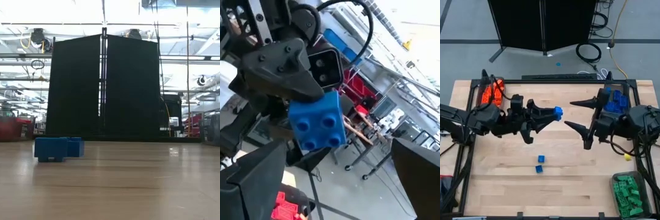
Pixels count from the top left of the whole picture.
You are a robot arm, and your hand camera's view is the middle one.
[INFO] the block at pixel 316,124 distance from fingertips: 2.3 centimetres.
